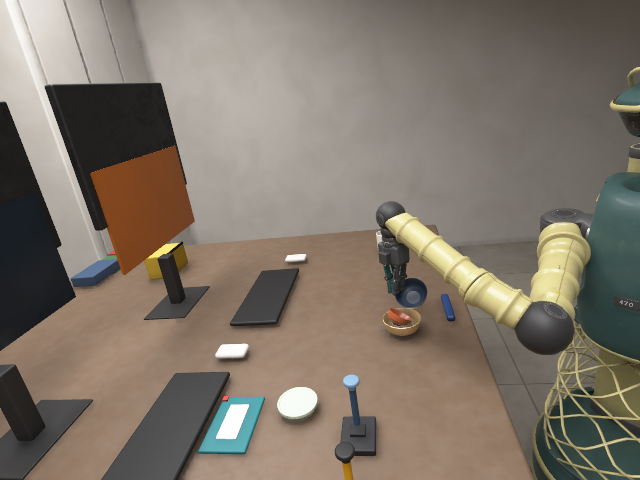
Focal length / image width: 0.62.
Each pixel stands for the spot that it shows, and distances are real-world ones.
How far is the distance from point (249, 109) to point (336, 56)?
33.48 inches

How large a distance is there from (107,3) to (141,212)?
2.436m

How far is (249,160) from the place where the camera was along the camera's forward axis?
3.636 metres

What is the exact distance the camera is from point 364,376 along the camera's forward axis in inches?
44.41

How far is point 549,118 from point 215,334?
307.8 cm

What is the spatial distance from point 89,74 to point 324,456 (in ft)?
9.608

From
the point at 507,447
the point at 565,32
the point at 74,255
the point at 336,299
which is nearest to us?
the point at 507,447

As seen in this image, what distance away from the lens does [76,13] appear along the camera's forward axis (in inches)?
105.60

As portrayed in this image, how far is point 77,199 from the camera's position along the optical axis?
2598 millimetres

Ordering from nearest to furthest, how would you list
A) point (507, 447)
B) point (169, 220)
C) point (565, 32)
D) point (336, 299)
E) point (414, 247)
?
1. point (507, 447)
2. point (414, 247)
3. point (336, 299)
4. point (169, 220)
5. point (565, 32)

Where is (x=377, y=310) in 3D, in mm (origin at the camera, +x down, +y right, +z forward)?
(252, 205, 1441)

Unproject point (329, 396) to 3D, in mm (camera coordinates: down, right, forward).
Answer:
(416, 25, 1074)

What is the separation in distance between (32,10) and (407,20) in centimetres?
246.6

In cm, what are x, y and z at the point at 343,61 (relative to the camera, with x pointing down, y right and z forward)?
(-143.0, 18.8, 323.3)

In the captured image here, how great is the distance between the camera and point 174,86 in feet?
11.434

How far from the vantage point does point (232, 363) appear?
126.9 centimetres

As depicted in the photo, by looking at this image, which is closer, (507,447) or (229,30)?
(507,447)

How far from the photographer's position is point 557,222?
1.216 m

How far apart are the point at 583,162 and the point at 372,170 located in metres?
1.694

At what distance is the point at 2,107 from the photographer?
106.1 cm

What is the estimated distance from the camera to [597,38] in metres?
2.947

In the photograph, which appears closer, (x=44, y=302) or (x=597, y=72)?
(x=44, y=302)

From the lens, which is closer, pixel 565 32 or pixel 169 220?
pixel 169 220
